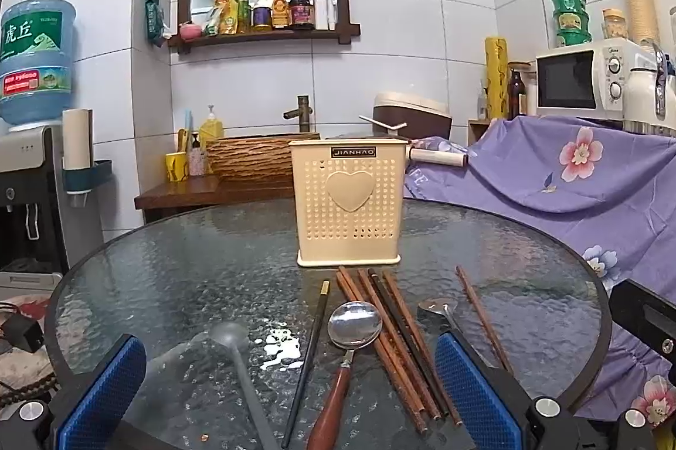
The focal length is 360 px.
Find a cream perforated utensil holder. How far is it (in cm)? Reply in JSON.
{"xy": [349, 184], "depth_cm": 42.1}
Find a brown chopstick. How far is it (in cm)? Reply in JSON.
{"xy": [466, 285], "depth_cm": 36.9}
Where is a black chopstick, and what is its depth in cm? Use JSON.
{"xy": [323, 295], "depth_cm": 36.8}
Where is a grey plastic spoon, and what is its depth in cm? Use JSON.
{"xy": [228, 334], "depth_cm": 31.4}
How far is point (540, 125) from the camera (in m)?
0.932
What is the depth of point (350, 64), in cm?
135.6
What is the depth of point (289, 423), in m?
0.204
